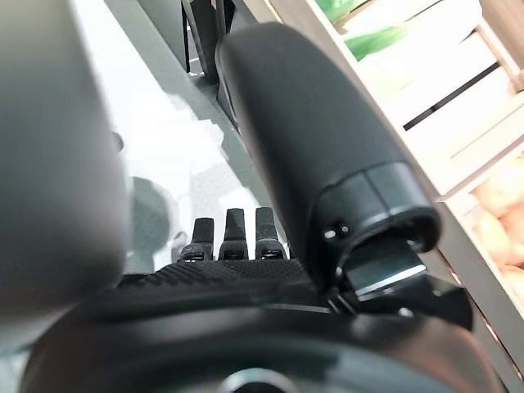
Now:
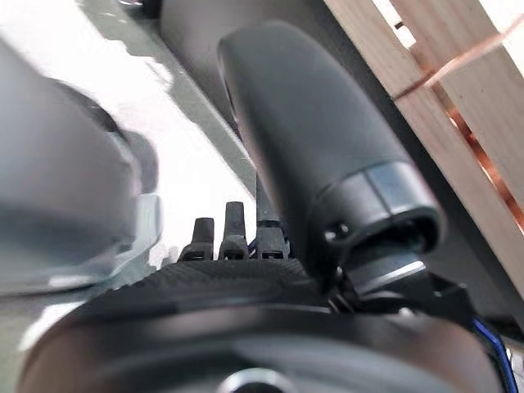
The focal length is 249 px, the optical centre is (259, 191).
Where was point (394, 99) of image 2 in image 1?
hidden
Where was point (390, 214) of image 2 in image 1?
on the gripper
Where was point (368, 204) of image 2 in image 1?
moved
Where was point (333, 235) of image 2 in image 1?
on the gripper
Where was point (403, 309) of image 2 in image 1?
on the gripper
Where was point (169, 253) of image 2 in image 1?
hidden
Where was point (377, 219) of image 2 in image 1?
on the gripper
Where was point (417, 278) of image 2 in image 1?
on the gripper
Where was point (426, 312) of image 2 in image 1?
on the gripper
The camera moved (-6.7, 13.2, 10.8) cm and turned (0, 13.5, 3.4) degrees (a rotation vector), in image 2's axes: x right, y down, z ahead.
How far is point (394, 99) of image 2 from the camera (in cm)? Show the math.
Same point in image 1: hidden, so can't triangulate
Depth ≈ 30.9 cm
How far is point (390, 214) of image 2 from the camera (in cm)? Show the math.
Same point in image 1: it moves with the camera, so can't triangulate
Depth ≈ 4.6 cm
